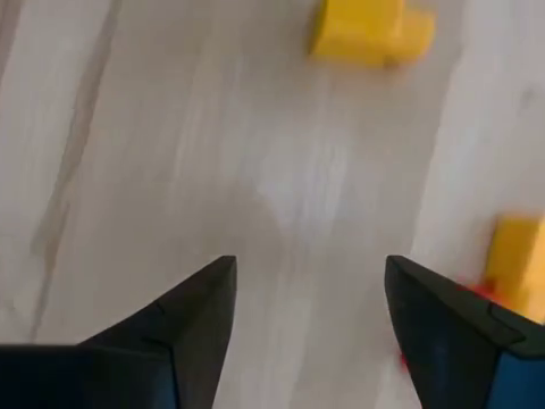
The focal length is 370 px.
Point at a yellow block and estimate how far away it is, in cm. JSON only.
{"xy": [371, 32], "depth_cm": 18.0}
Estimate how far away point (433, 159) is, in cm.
21.1
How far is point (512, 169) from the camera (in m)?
0.22
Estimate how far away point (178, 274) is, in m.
0.20
